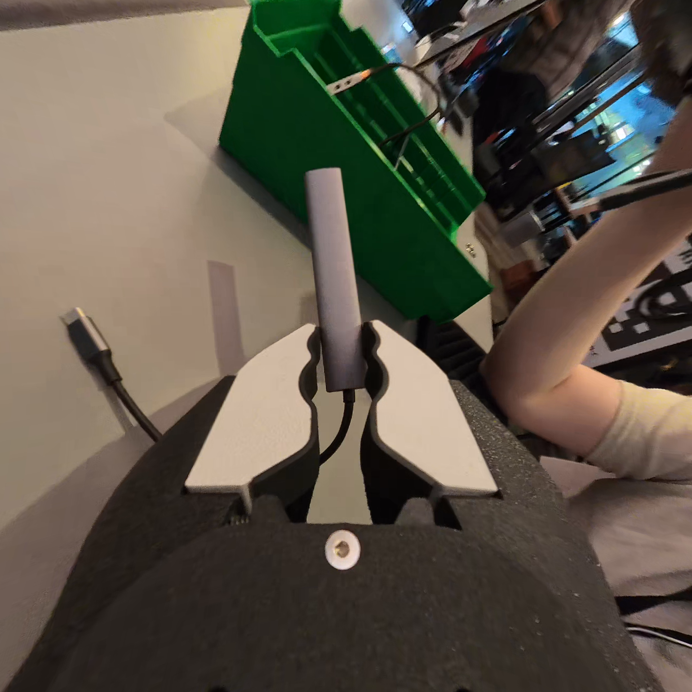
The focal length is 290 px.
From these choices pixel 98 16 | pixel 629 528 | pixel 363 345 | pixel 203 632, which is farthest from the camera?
pixel 629 528

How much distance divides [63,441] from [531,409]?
0.42 m

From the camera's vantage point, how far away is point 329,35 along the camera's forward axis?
32.3cm

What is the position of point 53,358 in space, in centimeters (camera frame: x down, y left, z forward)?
(0.6, 14.1, 14.0)

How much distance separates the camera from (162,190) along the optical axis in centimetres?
20.8

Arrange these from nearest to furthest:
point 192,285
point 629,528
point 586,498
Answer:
1. point 192,285
2. point 629,528
3. point 586,498

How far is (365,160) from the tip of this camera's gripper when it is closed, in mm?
159

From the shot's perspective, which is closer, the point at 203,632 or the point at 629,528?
the point at 203,632

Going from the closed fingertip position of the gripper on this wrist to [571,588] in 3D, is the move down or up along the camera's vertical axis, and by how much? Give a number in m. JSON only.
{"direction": "down", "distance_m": 0.049}

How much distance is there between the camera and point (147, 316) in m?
0.17

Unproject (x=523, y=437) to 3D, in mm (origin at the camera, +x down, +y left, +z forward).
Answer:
(381, -744, 1217)

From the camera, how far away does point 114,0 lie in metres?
0.24

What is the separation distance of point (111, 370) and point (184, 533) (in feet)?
0.42

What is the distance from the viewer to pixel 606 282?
0.874ft

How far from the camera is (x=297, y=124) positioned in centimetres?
22.1

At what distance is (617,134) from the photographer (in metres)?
4.74

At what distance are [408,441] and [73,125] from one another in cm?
27.4

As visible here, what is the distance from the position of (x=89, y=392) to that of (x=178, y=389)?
39 mm

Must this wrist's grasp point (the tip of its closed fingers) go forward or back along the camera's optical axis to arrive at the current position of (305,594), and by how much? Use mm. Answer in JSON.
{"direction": "back", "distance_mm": 100}

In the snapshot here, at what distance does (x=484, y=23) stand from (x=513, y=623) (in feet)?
2.74

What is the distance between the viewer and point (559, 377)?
0.33m

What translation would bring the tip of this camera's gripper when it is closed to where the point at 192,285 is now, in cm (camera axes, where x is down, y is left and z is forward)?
(-3.3, 10.3, 5.3)

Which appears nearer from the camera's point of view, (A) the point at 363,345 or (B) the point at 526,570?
(B) the point at 526,570

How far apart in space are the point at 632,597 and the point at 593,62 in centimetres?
490.1

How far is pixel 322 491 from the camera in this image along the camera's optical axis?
20.4 centimetres

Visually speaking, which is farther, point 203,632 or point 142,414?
point 142,414

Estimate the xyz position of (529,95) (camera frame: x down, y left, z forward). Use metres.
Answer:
(-1.365, -1.004, 1.584)
